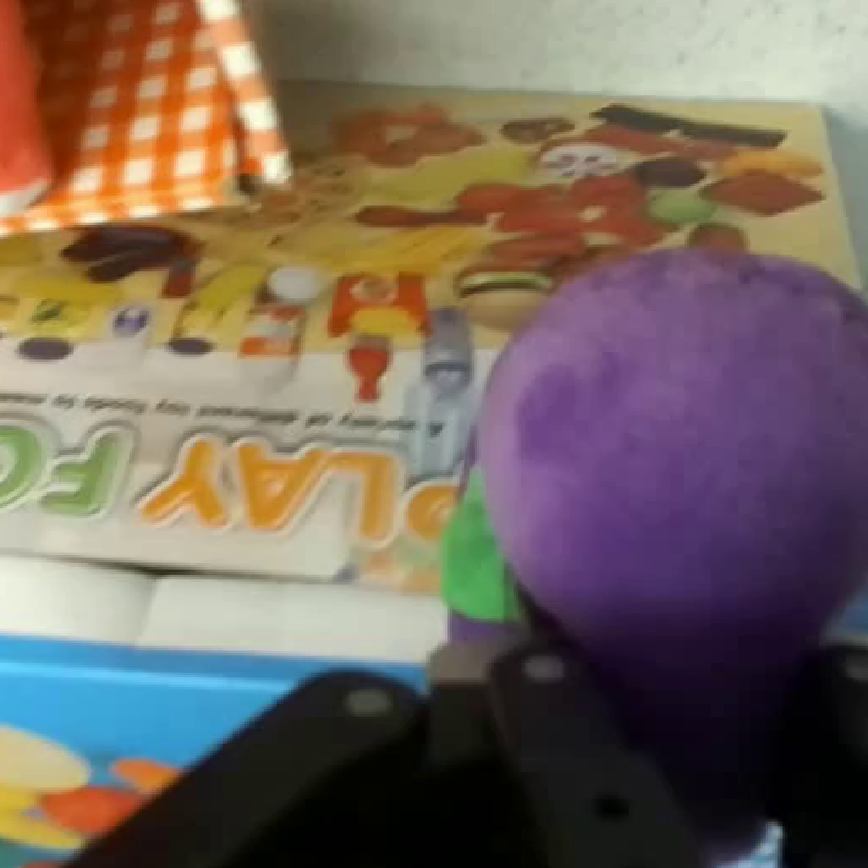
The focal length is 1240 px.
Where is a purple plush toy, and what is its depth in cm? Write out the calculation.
Location: (704, 420)
Opposite edges: (594, 668), (793, 262)
Size in the image = sqrt((793 - 594)**2 + (668 - 262)**2) = 452 px
Physical size ~ 4.7 cm
Distance from the camera = focal length * physical size / size in the image = 1240 * 4.7 / 452 = 12.9 cm
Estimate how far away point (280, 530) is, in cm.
21.2
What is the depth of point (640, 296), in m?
0.127
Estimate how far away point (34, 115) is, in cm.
21.5
